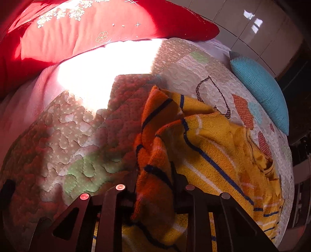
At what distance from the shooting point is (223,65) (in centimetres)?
35.9

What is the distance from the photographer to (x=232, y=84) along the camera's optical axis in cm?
29.9

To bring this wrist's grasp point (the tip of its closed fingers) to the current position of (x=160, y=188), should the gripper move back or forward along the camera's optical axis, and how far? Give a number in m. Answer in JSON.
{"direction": "back", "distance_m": 0.048}

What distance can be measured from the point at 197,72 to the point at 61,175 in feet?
1.13

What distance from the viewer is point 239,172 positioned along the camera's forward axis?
0.12 meters

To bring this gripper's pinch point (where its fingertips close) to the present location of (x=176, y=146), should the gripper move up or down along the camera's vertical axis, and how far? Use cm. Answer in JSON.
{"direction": "up", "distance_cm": 2.2}

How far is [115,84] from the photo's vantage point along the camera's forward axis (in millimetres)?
173

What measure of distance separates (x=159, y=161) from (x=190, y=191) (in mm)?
34

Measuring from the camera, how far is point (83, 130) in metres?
0.13

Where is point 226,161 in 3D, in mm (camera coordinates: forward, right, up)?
(121, 85, -33)

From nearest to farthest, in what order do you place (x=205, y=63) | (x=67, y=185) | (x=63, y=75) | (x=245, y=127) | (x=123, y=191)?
(x=123, y=191)
(x=67, y=185)
(x=63, y=75)
(x=245, y=127)
(x=205, y=63)

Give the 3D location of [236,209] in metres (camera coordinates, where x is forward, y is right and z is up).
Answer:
(0.049, 0.051, -0.048)

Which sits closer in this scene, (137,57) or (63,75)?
(63,75)

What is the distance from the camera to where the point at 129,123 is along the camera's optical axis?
152 mm

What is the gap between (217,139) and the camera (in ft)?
0.46

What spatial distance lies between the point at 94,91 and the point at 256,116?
0.44 meters

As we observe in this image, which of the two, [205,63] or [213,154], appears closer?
[213,154]

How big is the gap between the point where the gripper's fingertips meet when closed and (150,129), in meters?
0.04

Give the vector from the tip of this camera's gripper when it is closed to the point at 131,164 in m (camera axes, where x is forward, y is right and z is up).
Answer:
(0.003, -0.028, 0.000)

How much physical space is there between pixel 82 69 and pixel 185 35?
0.45 meters

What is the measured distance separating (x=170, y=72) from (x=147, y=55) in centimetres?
7.2

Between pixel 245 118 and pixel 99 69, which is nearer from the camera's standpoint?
pixel 99 69

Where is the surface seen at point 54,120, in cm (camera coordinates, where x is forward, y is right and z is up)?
(12.0, -13.5, 1.8)

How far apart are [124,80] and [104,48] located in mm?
148

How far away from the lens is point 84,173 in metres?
0.11

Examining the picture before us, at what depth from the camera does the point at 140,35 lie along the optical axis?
0.26 metres

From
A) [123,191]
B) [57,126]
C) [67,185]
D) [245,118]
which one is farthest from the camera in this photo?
[245,118]
